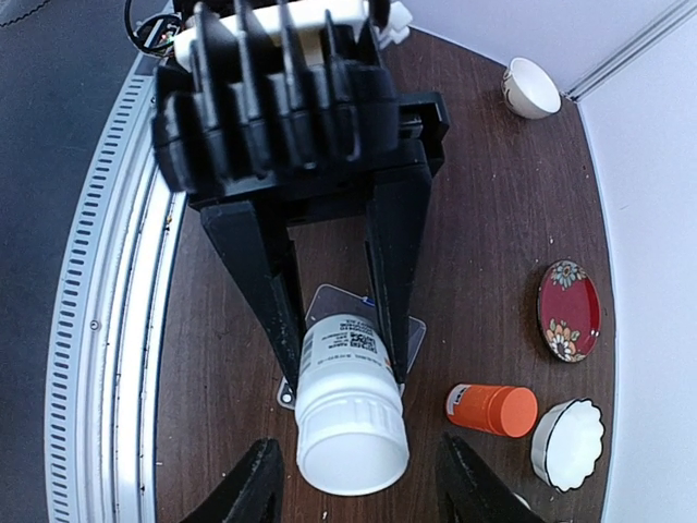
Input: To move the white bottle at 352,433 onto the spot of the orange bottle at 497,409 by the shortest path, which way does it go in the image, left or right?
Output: Right
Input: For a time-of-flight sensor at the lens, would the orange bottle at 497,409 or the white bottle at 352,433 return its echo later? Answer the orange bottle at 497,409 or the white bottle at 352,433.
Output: The orange bottle
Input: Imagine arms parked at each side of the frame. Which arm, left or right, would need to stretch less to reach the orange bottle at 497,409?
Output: Right
